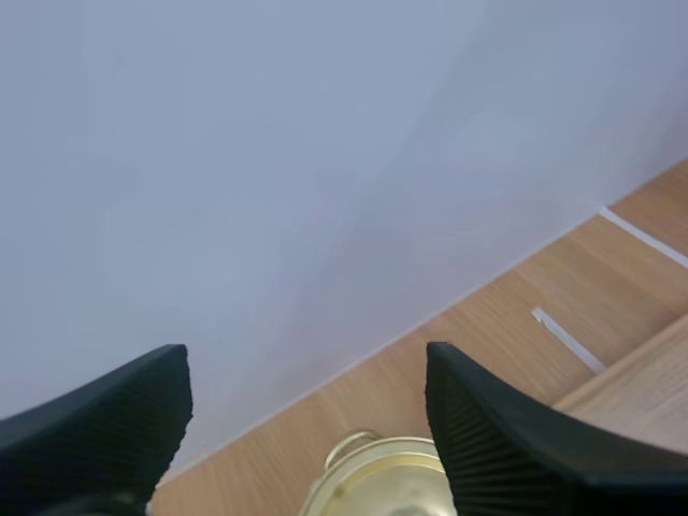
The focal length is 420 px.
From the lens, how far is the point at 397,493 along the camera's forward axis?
12.18 inches

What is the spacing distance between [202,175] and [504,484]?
222 millimetres

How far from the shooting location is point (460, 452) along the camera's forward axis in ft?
0.290

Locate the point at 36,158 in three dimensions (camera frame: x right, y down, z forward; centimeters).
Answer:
(-14.9, -4.6, 19.5)

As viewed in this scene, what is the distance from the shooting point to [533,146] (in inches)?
14.72

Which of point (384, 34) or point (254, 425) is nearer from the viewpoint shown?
point (384, 34)

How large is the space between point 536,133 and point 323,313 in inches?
9.72

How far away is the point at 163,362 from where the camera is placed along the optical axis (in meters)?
0.101

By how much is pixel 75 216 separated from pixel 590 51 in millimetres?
385

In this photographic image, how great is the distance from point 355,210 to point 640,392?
30.6 cm

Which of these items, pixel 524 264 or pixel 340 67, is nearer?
pixel 340 67

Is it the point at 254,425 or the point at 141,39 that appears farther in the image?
the point at 254,425

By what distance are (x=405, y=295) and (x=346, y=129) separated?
0.205 m

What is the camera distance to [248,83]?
0.221m

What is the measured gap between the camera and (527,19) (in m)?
0.283

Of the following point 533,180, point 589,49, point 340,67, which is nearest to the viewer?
point 340,67

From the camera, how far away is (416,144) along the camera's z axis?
1.003ft

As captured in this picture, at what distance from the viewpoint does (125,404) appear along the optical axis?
0.084 metres

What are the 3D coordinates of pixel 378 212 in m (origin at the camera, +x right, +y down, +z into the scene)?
(0.021, -0.035, 0.330)

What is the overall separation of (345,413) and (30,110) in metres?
0.363

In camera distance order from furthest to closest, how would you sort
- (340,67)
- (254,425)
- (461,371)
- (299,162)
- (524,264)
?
1. (524,264)
2. (254,425)
3. (299,162)
4. (340,67)
5. (461,371)

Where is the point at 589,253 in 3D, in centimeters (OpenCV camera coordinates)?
(27.8, -0.4, 48.5)

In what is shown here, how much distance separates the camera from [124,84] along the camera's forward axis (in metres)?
0.194
